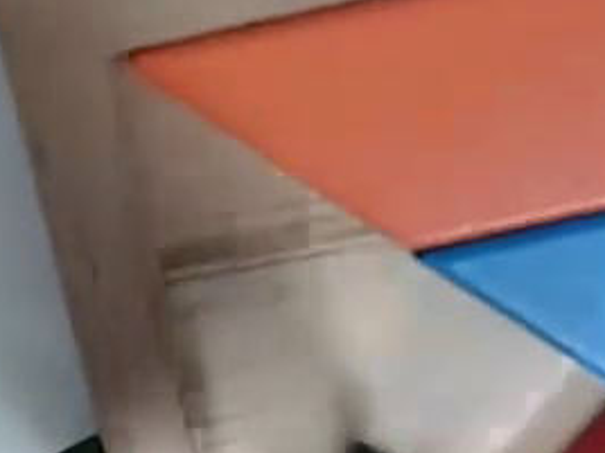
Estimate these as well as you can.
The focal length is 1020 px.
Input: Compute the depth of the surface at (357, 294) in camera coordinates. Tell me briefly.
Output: Maybe 4.7 inches.
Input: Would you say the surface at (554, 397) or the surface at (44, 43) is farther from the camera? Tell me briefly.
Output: My answer is the surface at (554, 397).
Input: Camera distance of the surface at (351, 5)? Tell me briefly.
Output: It's 4.2 inches away.
